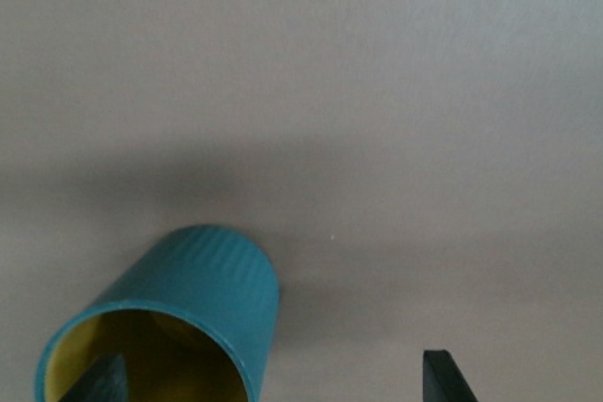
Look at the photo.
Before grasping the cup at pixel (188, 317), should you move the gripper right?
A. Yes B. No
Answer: B
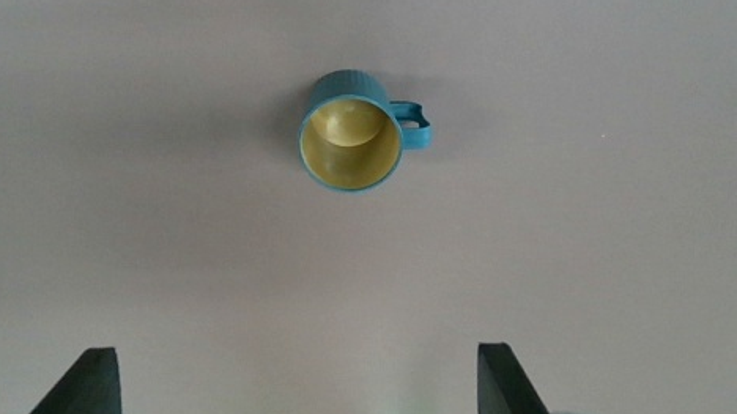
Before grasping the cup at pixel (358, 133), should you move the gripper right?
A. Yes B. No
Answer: A
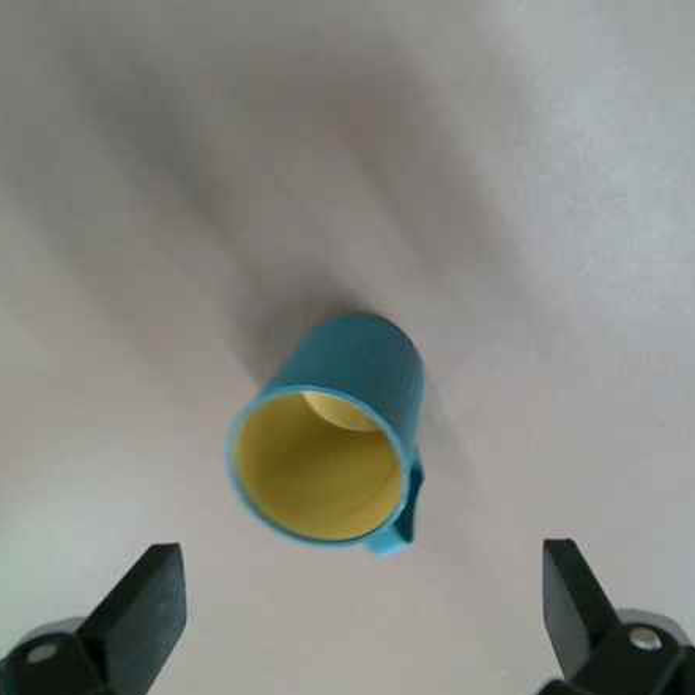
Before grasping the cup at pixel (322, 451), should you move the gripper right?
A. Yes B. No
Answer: B
